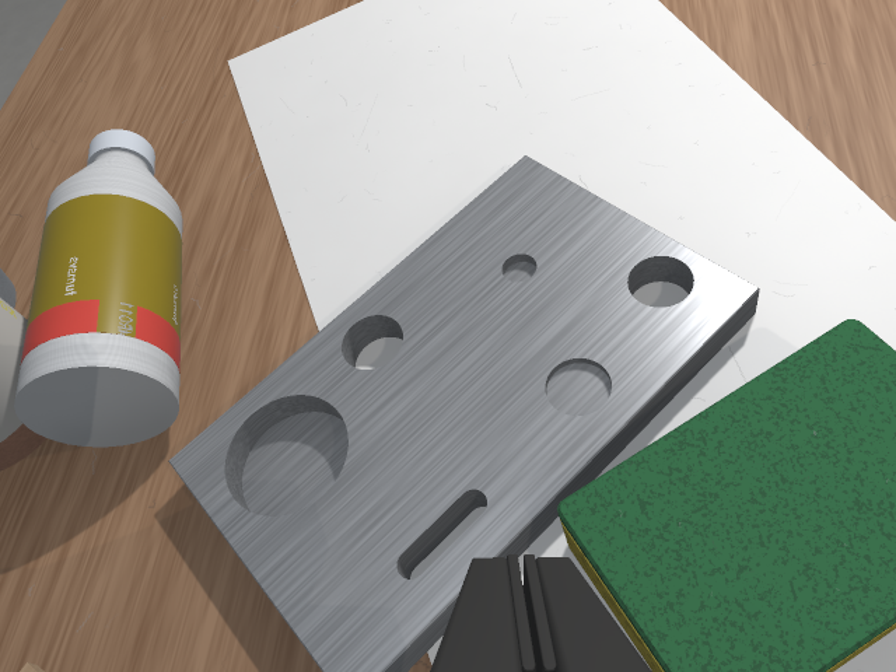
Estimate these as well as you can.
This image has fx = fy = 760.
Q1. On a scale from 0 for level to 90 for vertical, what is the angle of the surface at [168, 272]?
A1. 86 deg

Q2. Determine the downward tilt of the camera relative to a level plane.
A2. 54 deg

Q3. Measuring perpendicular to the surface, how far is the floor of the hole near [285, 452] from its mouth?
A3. 1.4 centimetres

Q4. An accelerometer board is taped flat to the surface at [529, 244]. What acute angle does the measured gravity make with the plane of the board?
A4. 90 deg

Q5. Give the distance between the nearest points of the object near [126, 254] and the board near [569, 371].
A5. 1.7 centimetres

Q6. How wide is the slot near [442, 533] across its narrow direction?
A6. 1.0 centimetres

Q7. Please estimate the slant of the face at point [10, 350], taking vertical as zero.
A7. 0 deg

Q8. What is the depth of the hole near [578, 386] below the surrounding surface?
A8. 0.3 centimetres

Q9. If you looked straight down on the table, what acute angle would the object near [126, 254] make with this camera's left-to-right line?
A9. 79 deg

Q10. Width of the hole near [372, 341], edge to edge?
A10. 2.5 centimetres

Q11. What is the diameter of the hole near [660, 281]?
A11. 2.3 centimetres

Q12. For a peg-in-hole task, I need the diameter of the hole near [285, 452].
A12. 4.7 centimetres

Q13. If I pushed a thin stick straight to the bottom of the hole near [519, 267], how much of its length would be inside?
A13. 0.5 centimetres

